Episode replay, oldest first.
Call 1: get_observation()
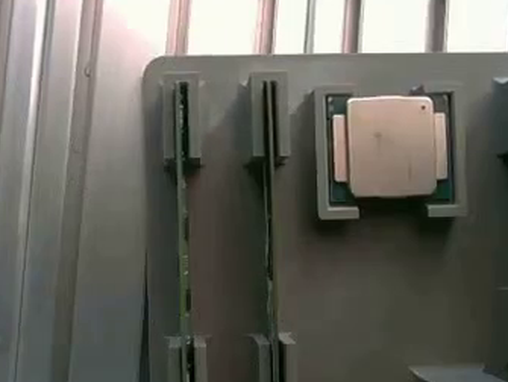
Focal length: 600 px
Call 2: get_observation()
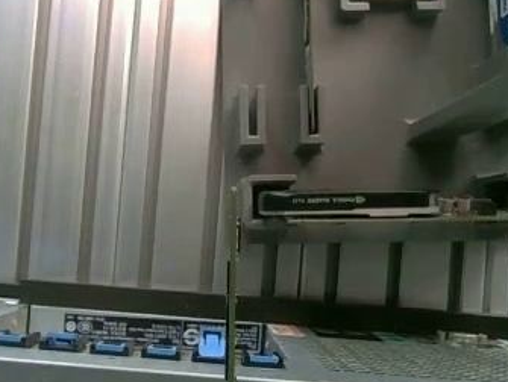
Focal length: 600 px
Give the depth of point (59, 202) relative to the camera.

14.8 in

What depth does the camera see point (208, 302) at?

14.3 in

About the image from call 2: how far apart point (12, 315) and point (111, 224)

3.4 in

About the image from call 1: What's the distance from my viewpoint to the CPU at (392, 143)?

8.7 in

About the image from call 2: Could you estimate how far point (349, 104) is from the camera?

15.2 in

